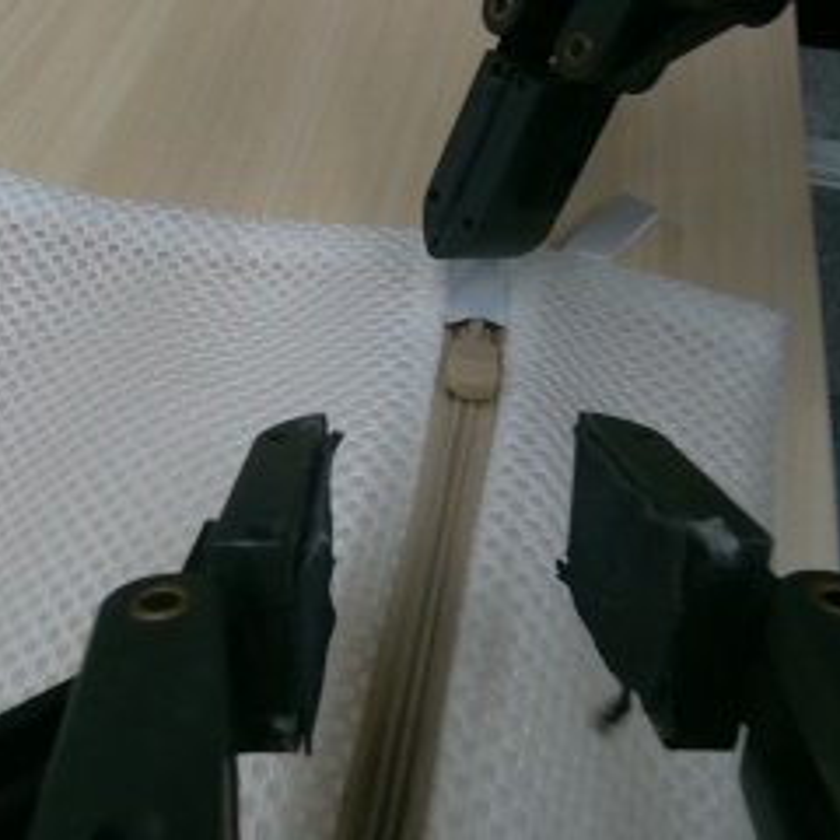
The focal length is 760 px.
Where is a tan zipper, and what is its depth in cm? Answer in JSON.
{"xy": [383, 806], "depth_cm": 12.7}
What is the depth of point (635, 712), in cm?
13.1
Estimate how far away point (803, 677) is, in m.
0.060
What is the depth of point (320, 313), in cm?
17.2
